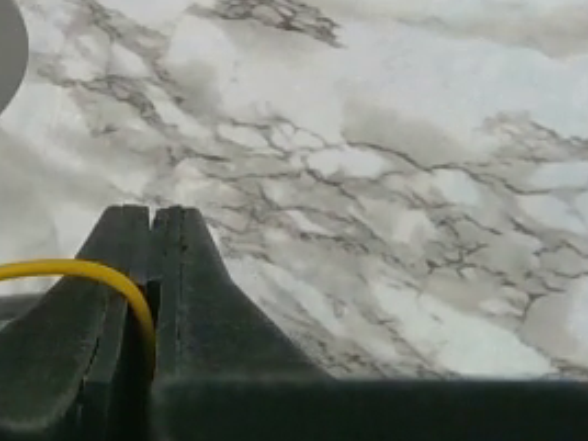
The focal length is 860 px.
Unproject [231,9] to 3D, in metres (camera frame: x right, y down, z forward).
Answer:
(-0.030, -0.100, 0.402)

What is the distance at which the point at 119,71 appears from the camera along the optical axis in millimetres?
402

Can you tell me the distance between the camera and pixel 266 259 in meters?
0.384

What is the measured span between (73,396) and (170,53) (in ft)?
1.140

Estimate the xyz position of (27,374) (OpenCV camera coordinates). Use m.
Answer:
(-0.024, 0.014, 0.077)

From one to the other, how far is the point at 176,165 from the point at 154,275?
0.952 feet

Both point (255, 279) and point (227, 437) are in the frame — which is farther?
point (255, 279)

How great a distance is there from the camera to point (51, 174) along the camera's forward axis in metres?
0.397

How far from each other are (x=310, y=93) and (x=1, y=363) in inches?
12.75

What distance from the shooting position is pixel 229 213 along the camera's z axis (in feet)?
1.273

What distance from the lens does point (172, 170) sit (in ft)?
1.289

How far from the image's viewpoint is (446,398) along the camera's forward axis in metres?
0.035

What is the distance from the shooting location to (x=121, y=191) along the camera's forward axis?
1.290ft

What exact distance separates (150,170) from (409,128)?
0.388 ft

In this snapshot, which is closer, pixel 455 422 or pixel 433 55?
pixel 455 422

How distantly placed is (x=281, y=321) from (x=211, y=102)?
10.4cm

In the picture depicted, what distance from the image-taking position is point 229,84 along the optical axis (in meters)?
0.397

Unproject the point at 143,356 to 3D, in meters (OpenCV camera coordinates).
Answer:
(-0.015, 0.013, 0.087)

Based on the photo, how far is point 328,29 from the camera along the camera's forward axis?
39.7 cm

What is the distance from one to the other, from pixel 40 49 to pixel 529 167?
23.3 centimetres

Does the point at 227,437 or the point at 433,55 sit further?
the point at 433,55
